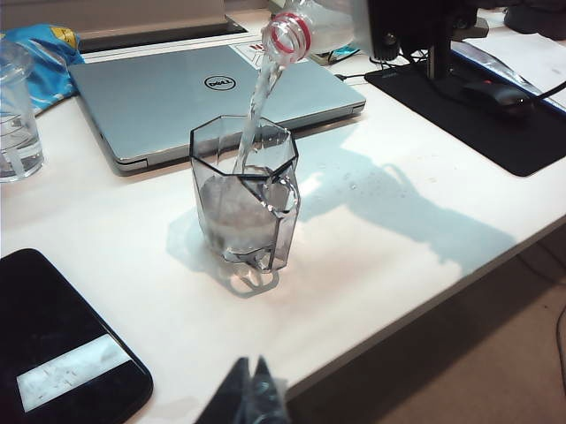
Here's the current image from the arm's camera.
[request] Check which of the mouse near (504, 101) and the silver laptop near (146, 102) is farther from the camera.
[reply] The mouse sits farther back.
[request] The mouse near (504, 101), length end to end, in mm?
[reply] I'd put the mouse near (504, 101) at 102 millimeters.
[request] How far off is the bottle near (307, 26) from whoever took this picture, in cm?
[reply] Around 27.0 centimeters.
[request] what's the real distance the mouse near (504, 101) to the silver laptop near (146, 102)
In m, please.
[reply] ~0.471 meters
